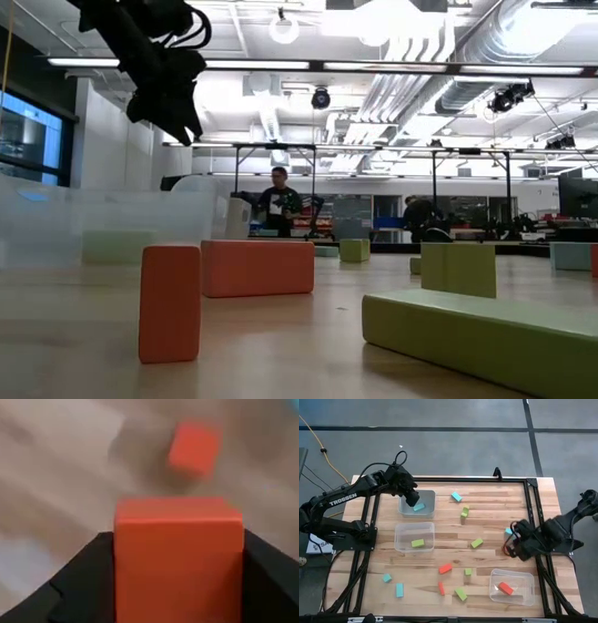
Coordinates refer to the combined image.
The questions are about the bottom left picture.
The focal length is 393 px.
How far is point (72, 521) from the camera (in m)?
0.31
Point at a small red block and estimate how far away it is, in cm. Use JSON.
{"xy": [195, 450], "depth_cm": 26.4}
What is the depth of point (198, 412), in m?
0.29
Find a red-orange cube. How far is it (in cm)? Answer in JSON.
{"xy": [177, 558], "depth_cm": 9.1}
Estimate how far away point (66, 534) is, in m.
0.31
